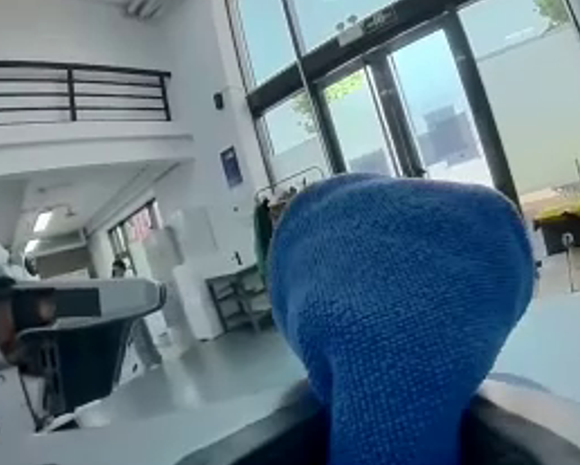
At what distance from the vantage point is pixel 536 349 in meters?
0.402

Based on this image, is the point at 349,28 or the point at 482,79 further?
the point at 349,28

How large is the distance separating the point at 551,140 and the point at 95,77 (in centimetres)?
513.9

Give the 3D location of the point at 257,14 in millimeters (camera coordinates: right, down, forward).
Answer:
(-527, -2658, 3837)

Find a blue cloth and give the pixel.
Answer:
(381, 376)

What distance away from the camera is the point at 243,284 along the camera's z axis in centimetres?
428.7

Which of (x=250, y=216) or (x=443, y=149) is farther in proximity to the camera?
(x=250, y=216)

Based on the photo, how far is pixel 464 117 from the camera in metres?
2.494

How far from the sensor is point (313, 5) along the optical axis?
3266 millimetres

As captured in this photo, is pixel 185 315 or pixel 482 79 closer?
pixel 482 79

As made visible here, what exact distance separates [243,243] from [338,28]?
2.676 metres

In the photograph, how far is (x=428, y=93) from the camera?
8.765 feet

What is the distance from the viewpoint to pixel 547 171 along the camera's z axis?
210.4 centimetres

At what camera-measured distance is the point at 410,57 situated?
2.718 m

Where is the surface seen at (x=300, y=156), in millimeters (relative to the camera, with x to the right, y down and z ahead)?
(93, -842, 3748)

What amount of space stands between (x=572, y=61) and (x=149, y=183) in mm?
5790

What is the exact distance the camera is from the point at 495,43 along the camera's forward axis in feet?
7.131

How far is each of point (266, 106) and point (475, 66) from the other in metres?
2.399
